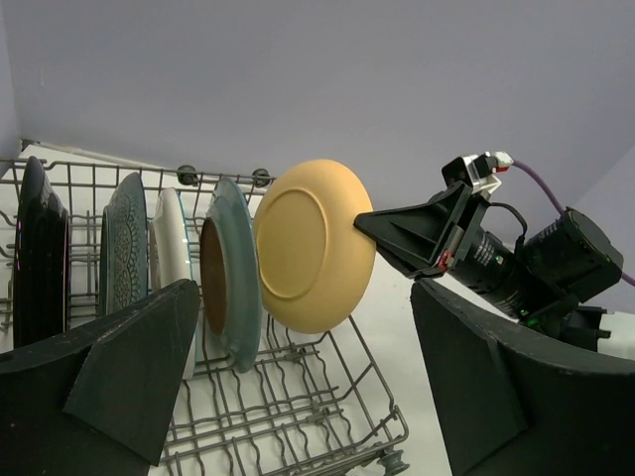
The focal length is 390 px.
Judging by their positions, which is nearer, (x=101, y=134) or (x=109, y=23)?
(x=109, y=23)

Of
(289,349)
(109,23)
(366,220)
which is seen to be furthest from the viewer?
(109,23)

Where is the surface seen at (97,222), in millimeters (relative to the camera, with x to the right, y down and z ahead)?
(-322, -30, 557)

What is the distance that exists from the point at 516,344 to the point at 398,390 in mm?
502

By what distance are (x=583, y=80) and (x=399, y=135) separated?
361 mm

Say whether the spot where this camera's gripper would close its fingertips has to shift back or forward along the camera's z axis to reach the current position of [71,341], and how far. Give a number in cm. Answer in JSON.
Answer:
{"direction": "back", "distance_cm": 6.2}

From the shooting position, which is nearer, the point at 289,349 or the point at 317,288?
the point at 317,288

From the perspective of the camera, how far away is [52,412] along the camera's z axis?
2.78 inches

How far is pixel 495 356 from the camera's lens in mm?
82

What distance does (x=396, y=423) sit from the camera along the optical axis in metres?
0.503

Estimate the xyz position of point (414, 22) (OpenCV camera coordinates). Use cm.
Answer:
(15.2, -35.7, 62.0)

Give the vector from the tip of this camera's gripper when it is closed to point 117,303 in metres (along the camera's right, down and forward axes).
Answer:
(-0.154, 0.031, 0.154)

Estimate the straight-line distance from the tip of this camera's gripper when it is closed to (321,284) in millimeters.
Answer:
222

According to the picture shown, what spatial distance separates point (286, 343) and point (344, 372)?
0.296ft

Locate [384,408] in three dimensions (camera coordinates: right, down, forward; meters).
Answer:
(0.085, 0.219, 0.514)

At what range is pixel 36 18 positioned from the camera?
55.3 cm

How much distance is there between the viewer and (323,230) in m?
0.375

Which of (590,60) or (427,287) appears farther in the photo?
(590,60)

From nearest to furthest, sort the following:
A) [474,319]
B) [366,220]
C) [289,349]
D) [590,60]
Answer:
[474,319], [366,220], [289,349], [590,60]

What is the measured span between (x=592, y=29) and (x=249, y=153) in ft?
2.111

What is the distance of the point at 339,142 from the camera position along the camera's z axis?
75.0 cm

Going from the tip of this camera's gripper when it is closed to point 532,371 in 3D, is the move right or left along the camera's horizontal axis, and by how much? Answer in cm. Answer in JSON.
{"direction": "right", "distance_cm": 4.3}

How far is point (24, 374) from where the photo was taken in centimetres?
6.4

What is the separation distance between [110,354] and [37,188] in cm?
28.3

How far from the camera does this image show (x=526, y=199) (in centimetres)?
91.7

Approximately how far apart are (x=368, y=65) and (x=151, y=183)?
0.426 metres

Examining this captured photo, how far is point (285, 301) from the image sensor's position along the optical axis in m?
0.402
